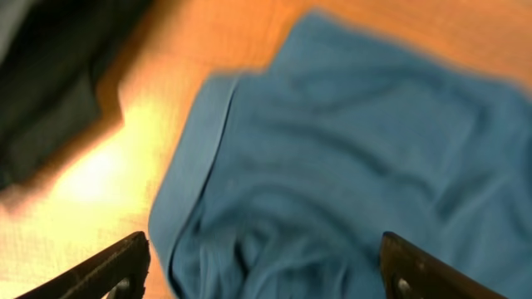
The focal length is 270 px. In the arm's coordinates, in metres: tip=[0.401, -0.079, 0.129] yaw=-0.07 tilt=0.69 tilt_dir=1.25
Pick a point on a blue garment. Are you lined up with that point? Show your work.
Blue garment: pixel (350, 145)
Spot straight below the gripper: (231, 221)
Offset right in the image ≈ 0.116 m
Offset up in the image ≈ 0.074 m
Image right, in the arm's axes = (cos(yaw), sin(yaw)) = (cos(-0.07), sin(-0.07)) = (0.998, -0.070)
Image up, in the arm's axes = (-sin(yaw), cos(yaw)) = (0.070, 0.998)
Move = offset right · image right + offset up · image up = 0.116 · (0.998, -0.070) + 0.074 · (0.070, 0.998) = (0.121, 0.066) m
Target = tip + move = (0.401, -0.079) + (0.121, 0.066) = (0.522, -0.013) m
Length of the move = √(0.121² + 0.066²) = 0.138 m
Lined up (within 0.02 m)? 0.138 ≥ 0.02, so no
